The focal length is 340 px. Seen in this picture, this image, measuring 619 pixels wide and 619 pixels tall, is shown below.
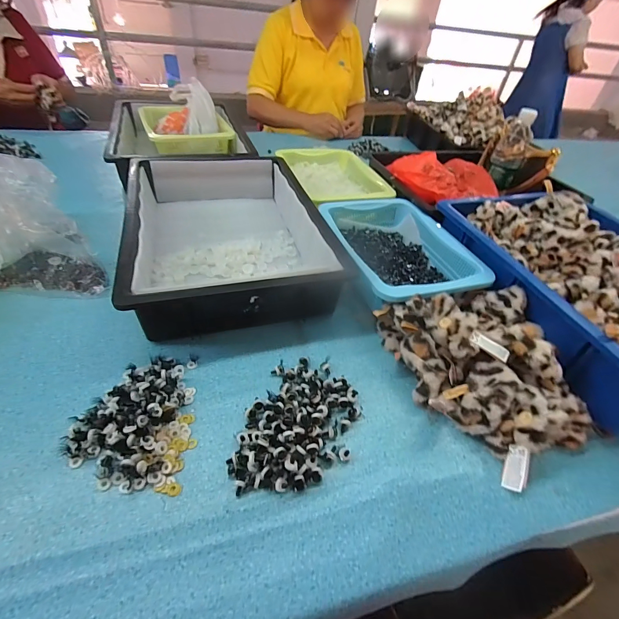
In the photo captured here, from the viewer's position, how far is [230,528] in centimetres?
30.9

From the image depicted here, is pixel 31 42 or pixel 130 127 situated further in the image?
pixel 31 42

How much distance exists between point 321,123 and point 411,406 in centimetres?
101.2

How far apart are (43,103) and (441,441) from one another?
138.0 cm

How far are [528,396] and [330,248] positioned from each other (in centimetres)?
31.9

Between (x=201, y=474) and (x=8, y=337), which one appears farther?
(x=8, y=337)

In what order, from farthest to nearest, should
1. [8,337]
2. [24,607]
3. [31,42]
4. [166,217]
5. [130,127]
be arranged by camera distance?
[31,42] → [130,127] → [166,217] → [8,337] → [24,607]

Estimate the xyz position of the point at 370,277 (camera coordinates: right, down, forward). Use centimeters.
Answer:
(8.8, -4.7, 48.8)

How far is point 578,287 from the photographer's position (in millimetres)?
484

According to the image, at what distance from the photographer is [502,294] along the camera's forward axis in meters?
0.487

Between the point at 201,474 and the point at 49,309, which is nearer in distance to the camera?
the point at 201,474

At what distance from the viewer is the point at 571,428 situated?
1.290 ft

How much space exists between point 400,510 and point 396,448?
6.3 cm

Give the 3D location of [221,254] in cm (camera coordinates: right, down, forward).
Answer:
(-15.3, -9.5, 58.5)

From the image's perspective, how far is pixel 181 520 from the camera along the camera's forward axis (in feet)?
1.016

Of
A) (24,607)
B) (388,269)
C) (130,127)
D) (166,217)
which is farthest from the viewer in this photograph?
(130,127)

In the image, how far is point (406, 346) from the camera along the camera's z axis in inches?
17.07

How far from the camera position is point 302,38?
3.557ft

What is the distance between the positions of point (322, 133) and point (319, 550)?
1.159 m

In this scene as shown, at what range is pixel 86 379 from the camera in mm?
408

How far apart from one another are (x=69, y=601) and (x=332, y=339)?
0.371m

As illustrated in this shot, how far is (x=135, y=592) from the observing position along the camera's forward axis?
0.889 ft

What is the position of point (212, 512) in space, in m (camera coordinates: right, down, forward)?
(-0.091, 0.190, 0.317)
